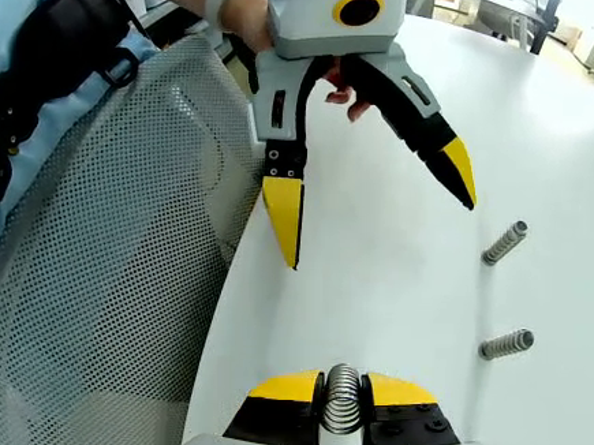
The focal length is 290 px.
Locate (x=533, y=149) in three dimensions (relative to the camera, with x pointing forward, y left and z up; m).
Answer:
(0.283, -0.311, 0.104)

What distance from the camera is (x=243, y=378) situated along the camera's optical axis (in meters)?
0.193

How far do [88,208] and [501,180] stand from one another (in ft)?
1.302

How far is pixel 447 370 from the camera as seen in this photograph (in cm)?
17.7

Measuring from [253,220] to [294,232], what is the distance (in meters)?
0.106

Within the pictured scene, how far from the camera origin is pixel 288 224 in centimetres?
16.2

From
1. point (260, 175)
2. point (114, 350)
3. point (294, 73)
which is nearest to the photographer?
point (294, 73)

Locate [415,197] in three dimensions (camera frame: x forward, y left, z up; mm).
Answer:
(259, -113, 25)

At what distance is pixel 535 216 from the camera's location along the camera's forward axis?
9.19 inches

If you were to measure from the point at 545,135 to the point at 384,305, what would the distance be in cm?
36.6

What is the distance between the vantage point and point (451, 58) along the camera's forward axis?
0.410 metres

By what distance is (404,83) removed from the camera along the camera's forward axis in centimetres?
16.7

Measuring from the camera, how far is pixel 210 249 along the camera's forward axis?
274 mm

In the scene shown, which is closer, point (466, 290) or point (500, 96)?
point (466, 290)

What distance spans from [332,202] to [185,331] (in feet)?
0.599

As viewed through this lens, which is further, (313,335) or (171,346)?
(171,346)

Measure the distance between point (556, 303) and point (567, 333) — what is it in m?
0.034

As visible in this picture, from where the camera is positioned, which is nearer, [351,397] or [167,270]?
[351,397]

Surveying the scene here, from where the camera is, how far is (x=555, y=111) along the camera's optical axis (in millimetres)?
330

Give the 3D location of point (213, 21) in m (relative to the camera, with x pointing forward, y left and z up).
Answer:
(0.187, 0.074, 0.163)

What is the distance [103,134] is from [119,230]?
0.250 ft

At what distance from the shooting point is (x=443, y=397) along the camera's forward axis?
16.7 centimetres

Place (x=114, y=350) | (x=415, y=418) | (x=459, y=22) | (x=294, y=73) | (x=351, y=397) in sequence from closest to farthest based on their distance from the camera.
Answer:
(x=415, y=418)
(x=351, y=397)
(x=294, y=73)
(x=114, y=350)
(x=459, y=22)
